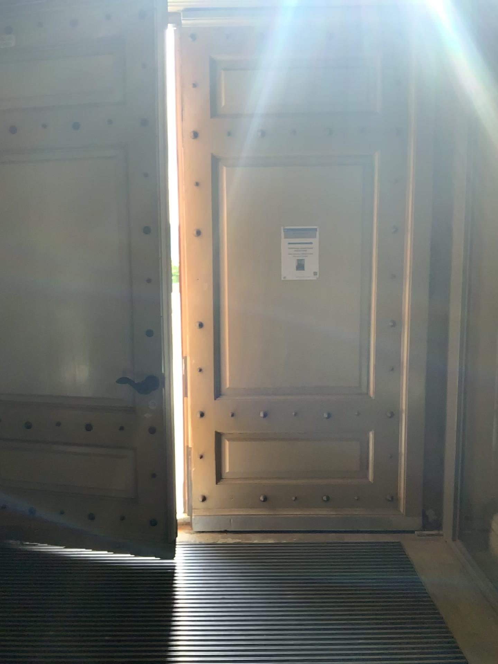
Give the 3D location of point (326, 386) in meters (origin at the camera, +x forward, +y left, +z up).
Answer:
(3.20, -0.45, -0.36)

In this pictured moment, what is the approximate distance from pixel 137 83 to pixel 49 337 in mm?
1396

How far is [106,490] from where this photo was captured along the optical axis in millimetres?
3041

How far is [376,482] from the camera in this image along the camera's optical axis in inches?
128

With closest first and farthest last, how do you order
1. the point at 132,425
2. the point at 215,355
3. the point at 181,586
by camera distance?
the point at 181,586, the point at 132,425, the point at 215,355

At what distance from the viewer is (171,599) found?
261cm

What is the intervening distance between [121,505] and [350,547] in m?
1.28

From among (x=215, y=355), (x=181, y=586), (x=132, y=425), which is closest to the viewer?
(x=181, y=586)

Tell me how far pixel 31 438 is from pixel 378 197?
2358mm

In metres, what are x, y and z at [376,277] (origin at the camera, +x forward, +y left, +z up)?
(3.12, -0.72, 0.26)

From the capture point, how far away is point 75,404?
3.03 m

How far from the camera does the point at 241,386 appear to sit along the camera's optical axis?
322cm

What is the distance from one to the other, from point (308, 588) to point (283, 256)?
1.72m

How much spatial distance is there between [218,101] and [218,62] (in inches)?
8.0

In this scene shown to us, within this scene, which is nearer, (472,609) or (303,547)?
(472,609)

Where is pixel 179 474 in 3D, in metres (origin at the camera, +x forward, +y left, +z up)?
(3.36, 0.42, -0.91)

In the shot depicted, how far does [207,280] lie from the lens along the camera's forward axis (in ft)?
10.4

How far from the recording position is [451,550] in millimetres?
3020

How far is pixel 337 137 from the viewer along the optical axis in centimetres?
304

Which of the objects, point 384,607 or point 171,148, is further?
point 171,148

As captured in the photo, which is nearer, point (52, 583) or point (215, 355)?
point (52, 583)

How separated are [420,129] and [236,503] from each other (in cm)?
235

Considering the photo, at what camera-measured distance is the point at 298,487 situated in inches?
129
